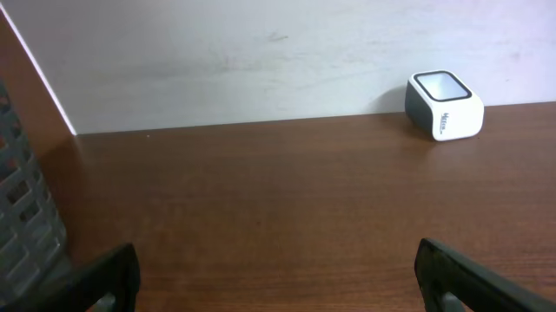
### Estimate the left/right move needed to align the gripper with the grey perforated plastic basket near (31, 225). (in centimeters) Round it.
23 centimeters left, more or less.

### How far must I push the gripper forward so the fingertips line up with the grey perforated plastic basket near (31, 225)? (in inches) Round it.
Looks like 5 inches.

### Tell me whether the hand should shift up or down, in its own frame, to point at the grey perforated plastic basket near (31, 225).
It's down in the gripper's frame.

